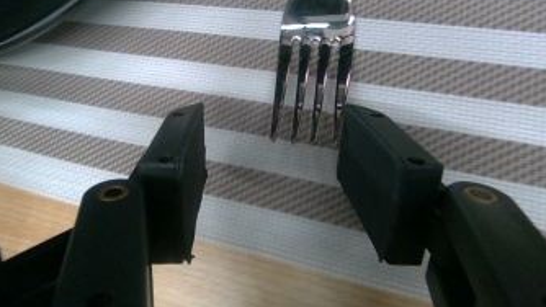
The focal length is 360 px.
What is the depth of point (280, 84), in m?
0.121
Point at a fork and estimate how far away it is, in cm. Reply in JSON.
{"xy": [316, 30], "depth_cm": 11.9}
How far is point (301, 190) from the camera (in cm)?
11.2
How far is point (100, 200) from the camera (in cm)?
6.4
